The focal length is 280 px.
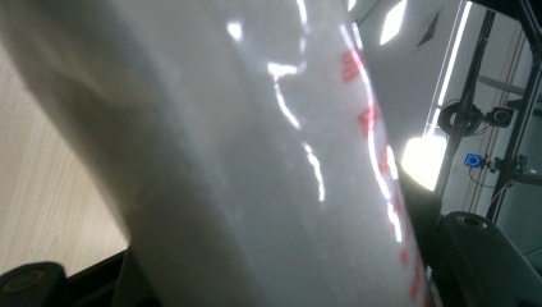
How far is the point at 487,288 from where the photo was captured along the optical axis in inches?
2.12

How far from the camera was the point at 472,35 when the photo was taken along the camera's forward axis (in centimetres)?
192.4

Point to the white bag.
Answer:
[256,166]
